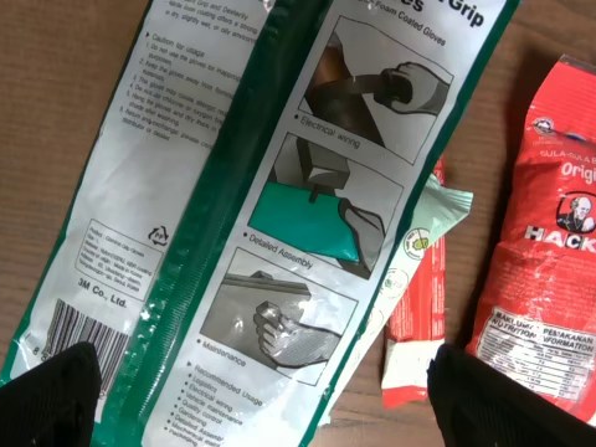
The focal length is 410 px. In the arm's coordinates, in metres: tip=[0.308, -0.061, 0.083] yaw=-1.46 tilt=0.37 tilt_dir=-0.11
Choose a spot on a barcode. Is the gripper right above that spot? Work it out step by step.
Barcode: at (75, 328)
Where the gripper would land: (246, 301)
Error right in the image ~ -0.069 m
Error up in the image ~ -0.015 m
Image right, in the arm's axes = (cos(yaw), sin(yaw)) = (cos(-1.46), sin(-1.46)) = (0.111, -0.994)
Image up, in the arm's axes = (-sin(yaw), cos(yaw)) = (0.994, 0.111)
Move = error right * image right + error up * image up = -0.069 * (0.111, -0.994) + (-0.015) * (0.994, 0.111) = (-0.023, 0.067) m
Target = tip + move = (0.308, -0.061) + (-0.023, 0.067) = (0.285, 0.006) m
Distance to move = sqrt((-0.023)**2 + 0.067**2) = 0.071 m
Lined up (within 0.02 m)? 0.071 >= 0.02, so no
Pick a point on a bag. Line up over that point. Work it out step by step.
Bag: at (221, 256)
Where the gripper would land: (246, 301)
Error right in the image ~ -0.009 m
Error up in the image ~ 0.016 m
Image right, in the arm's axes = (cos(yaw), sin(yaw)) = (cos(-1.46), sin(-1.46)) = (0.111, -0.994)
Image up, in the arm's axes = (-sin(yaw), cos(yaw)) = (0.994, 0.111)
Move = error right * image right + error up * image up = -0.009 * (0.111, -0.994) + 0.016 * (0.994, 0.111) = (0.015, 0.011) m
Target = tip + move = (0.308, -0.061) + (0.015, 0.011) = (0.323, -0.050) m
Distance to move = sqrt(0.015**2 + 0.011**2) = 0.019 m
Lined up already (within 0.02 m)? 0.019 < 0.02, so yes
